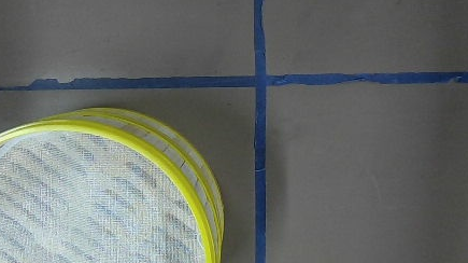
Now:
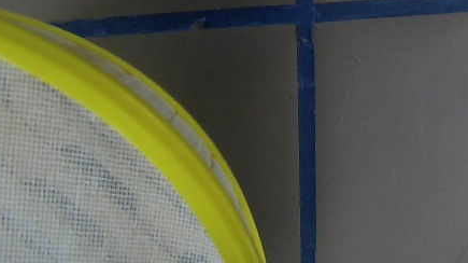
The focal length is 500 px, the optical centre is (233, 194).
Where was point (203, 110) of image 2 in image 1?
[448, 132]
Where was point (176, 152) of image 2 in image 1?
moved
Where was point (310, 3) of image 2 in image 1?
out of view
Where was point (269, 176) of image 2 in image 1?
out of view
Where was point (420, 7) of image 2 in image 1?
out of view
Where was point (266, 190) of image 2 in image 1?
out of view
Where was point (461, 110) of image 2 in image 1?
out of view
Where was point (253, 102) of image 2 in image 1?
out of view
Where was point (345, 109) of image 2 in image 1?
out of view
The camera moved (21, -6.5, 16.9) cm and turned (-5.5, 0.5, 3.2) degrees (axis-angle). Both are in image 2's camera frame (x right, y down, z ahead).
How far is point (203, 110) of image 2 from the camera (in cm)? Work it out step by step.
Match in image 1: (448, 132)
Lens distortion: small
Without the rotation = (448, 132) rotated by (5.5, -0.5, -3.2) degrees = (441, 71)
Parallax in x = 441 - 203 = 238 px
Pixels from centre = 441 - 233 = 208 px
Depth = (focal length * move right - pixels from centre * move ahead) / parallax = (500 * 21 - 208 * 16.9) / 238 = (10500 - 3515.2) / 238 = 6984.8 / 238 = 29.3 cm
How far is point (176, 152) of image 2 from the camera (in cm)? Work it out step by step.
Match in image 1: it moved, so can't triangulate
Depth ~ 11.1 cm
